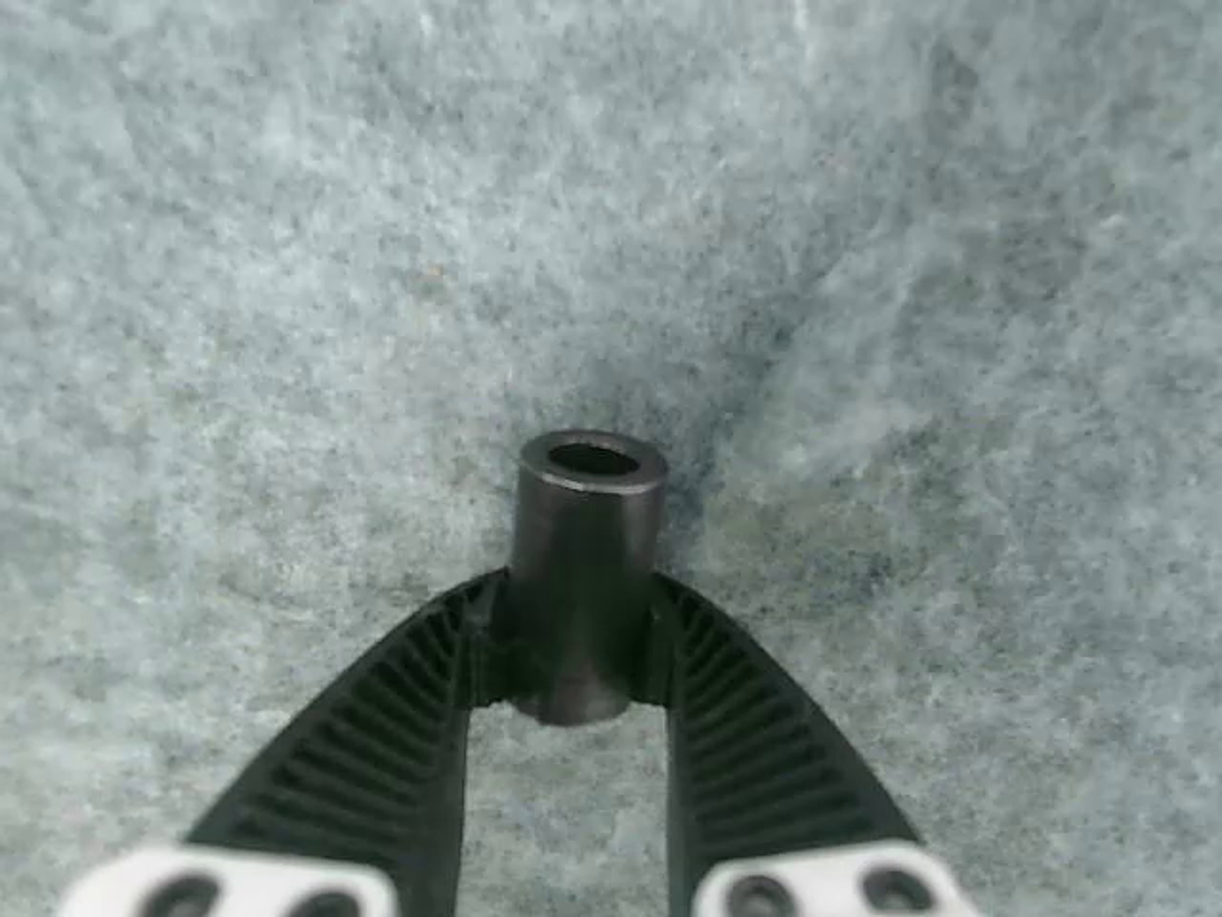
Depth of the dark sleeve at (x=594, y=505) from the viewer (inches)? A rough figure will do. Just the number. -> 4
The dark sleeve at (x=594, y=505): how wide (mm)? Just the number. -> 17
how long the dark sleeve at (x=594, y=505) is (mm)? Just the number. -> 39
